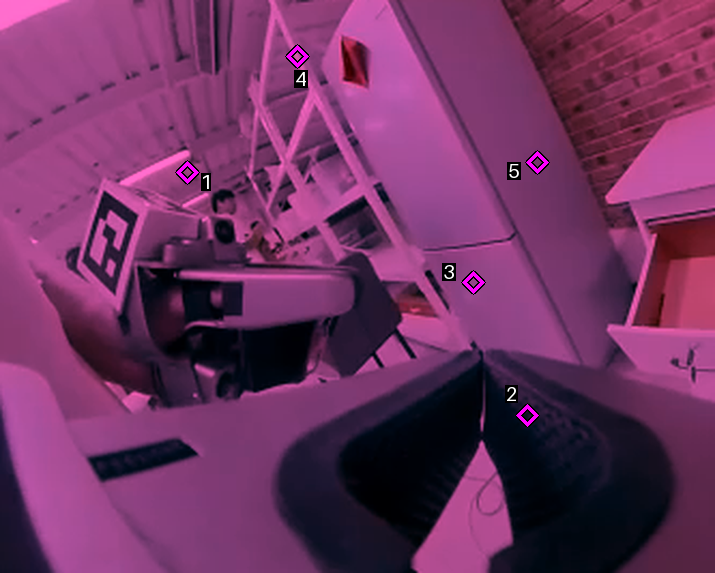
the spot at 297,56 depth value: 44.5 inches
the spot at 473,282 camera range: 44.0 inches
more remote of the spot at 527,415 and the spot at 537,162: The spot at 537,162
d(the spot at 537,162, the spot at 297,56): 40.7 inches
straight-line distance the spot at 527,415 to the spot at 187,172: 225.8 inches
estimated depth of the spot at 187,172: 192.1 inches
